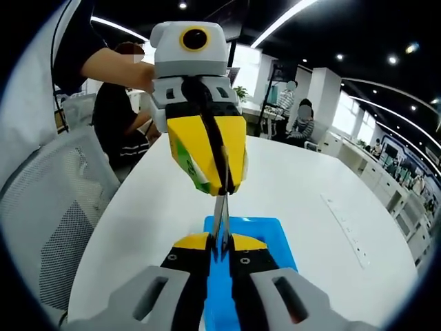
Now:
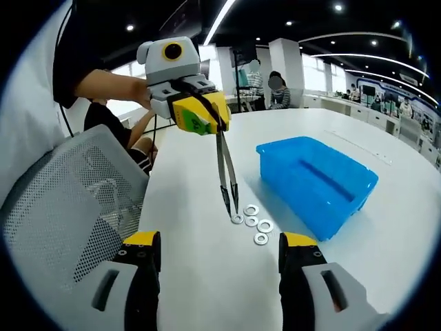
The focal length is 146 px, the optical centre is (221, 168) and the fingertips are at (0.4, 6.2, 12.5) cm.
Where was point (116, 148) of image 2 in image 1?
[95, 151]
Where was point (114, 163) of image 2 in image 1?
[90, 166]
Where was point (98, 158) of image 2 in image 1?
[76, 159]
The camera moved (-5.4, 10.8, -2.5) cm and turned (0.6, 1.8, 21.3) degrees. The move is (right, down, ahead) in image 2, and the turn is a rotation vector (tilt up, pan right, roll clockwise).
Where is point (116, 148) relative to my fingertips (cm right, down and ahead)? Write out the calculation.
Same point in image 1: (95, 151)
Lens distortion: too large to triangulate
Depth: about 23.4 cm
Right of the camera: about -21.0 cm
Down from the camera: about -4.0 cm
Offset = (right, down, depth) - fingertips = (-21.0, -4.0, 23.4) - (0.4, 6.2, 12.5) = (-21.4, -10.2, 10.9) cm
Between the fingers? no
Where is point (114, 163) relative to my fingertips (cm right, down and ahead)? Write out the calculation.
Same point in image 1: (90, 166)
Lens distortion: too large to triangulate
Depth: about 23.0 cm
Right of the camera: about -20.8 cm
Down from the camera: about -1.1 cm
Offset = (right, down, depth) - fingertips = (-20.8, -1.1, 23.0) - (0.4, 6.2, 12.5) = (-21.2, -7.3, 10.5) cm
Between the fingers? no
